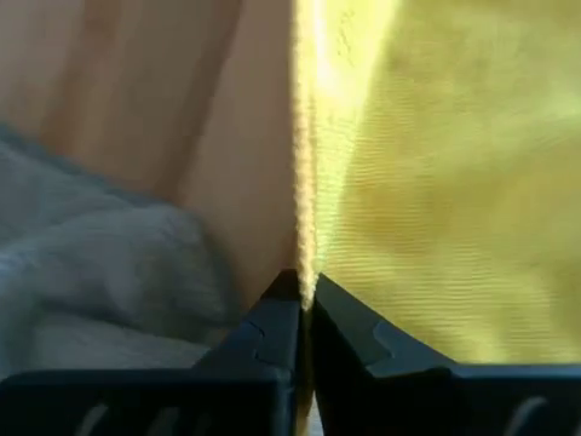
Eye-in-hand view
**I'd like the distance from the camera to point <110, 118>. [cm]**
~13.3cm

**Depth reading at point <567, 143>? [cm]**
~12.2cm

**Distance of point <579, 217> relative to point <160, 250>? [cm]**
~12.7cm

